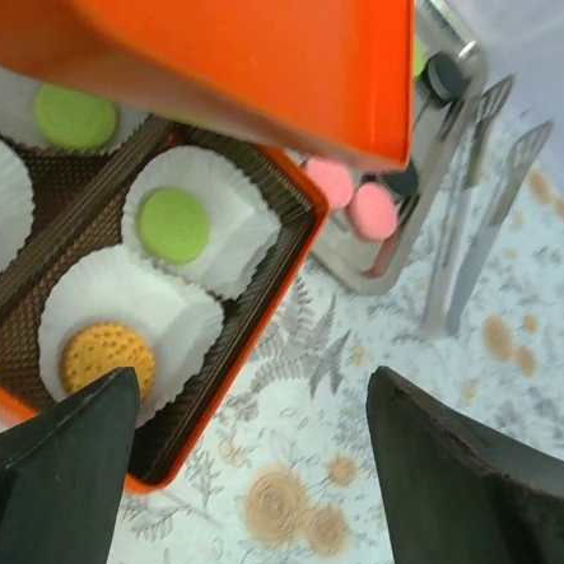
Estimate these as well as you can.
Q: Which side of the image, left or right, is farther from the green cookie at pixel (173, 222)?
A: right
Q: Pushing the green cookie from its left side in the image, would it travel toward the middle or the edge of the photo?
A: the middle
